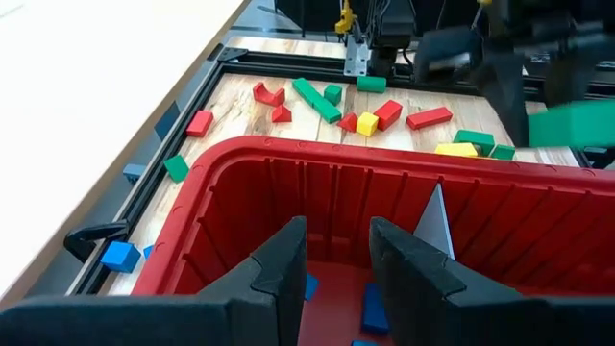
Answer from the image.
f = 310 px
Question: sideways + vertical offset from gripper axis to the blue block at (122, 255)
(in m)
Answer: Left: 0.255 meters, then down: 0.179 meters

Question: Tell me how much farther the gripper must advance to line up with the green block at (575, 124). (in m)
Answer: 0.119 meters

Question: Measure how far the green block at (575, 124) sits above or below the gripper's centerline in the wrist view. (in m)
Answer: Up: 0.016 meters

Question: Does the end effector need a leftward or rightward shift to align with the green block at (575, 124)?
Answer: Right

